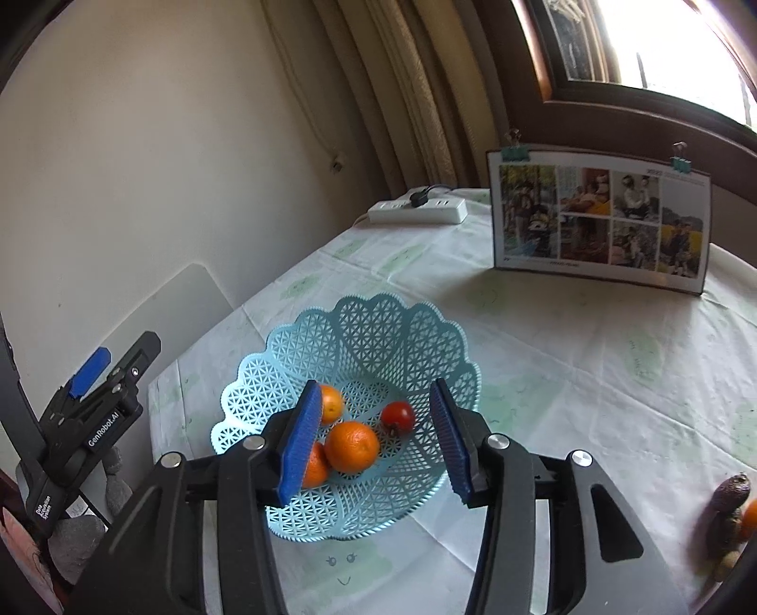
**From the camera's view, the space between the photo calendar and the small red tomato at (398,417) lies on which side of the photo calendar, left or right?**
left

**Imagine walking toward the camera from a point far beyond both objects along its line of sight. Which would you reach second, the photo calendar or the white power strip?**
the photo calendar

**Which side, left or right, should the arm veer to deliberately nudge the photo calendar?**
right

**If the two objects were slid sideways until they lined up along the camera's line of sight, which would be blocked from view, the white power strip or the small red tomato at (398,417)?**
the white power strip

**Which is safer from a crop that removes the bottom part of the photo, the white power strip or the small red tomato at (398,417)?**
the white power strip

